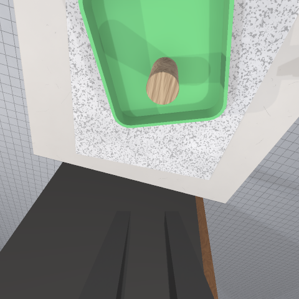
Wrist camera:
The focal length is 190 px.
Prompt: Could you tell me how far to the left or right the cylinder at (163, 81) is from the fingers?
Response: About 2.0 centimetres right, I think.

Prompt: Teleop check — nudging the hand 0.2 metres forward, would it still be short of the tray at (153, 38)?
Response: Yes.

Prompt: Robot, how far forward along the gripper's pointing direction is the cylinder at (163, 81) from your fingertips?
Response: 19.3 centimetres ahead.

